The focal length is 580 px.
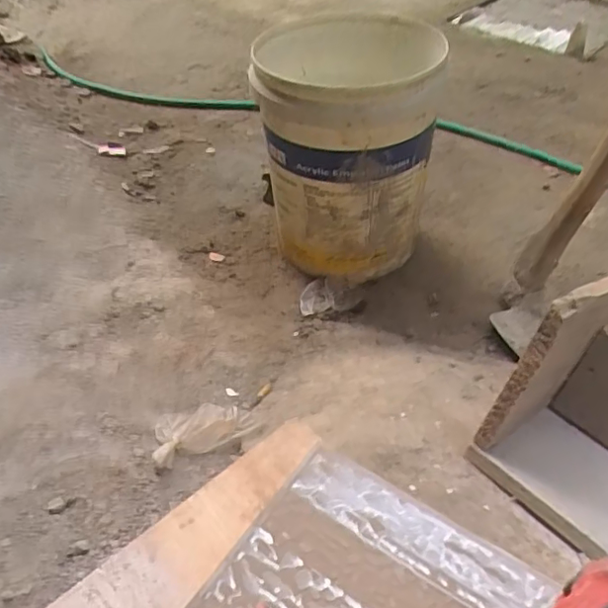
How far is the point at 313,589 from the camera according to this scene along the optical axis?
1.393 feet

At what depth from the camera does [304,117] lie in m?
0.859

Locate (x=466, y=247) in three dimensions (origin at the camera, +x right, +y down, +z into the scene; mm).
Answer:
(331, -115, 1176)

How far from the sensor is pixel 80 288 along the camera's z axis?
3.099 feet

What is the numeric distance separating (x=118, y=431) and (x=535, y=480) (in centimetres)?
46.0

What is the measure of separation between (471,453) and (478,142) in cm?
107.8

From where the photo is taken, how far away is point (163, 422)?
692 mm

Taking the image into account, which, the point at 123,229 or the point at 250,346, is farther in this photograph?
the point at 123,229

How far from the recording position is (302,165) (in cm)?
92.6

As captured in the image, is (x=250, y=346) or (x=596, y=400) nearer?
(x=596, y=400)

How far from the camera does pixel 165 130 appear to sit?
1.502 metres

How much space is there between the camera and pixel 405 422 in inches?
25.04

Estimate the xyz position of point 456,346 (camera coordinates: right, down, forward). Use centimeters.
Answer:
(25.3, 7.1, 95.2)

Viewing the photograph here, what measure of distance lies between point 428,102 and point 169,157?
0.732m

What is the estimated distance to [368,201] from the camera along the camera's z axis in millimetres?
950

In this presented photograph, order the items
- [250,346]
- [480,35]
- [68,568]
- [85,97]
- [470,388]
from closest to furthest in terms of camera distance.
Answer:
[68,568], [470,388], [250,346], [85,97], [480,35]

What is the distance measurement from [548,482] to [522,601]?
18.5 centimetres

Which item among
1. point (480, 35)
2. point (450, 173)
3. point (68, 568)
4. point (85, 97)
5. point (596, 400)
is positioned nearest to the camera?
point (68, 568)

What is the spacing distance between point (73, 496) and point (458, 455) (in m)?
0.401

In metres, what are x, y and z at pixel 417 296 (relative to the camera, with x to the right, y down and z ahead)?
(0.207, -0.014, 1.044)

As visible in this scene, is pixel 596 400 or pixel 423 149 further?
pixel 423 149

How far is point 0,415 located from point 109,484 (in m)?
0.159

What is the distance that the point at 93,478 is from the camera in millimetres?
598
